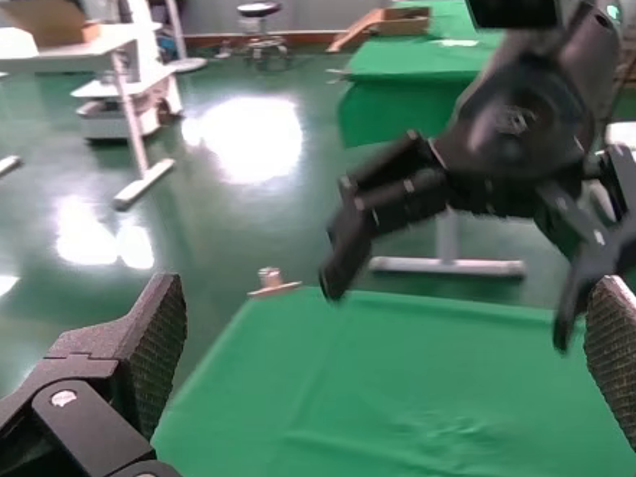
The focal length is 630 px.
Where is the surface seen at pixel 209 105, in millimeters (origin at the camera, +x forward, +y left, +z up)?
(4340, 728, 898)

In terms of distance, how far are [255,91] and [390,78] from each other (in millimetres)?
2916

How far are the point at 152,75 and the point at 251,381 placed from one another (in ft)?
11.348

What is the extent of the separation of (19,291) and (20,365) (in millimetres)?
475

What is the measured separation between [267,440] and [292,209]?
7.204 feet

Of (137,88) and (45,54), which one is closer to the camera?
(45,54)

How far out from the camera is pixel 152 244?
2694 millimetres

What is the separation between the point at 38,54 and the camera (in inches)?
107.65

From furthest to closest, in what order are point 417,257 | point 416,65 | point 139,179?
1. point 139,179
2. point 417,257
3. point 416,65

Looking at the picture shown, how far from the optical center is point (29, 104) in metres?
4.709

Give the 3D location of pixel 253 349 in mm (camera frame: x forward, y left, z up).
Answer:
(842, 86, -150)

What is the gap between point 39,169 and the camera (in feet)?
11.617

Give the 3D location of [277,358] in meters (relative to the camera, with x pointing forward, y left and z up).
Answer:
(0.823, 0.052, -0.158)

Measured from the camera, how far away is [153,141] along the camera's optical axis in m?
3.810

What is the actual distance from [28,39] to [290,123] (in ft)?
4.897

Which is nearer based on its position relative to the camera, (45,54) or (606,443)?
(606,443)

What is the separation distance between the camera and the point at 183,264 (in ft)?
8.286

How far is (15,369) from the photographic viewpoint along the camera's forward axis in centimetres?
204.1

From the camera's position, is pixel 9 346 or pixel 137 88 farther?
pixel 137 88

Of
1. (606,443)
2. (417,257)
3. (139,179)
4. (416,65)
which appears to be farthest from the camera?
(139,179)

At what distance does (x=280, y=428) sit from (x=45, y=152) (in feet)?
11.518

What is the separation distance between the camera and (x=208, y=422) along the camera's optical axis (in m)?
0.733

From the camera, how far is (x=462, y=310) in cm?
87.6
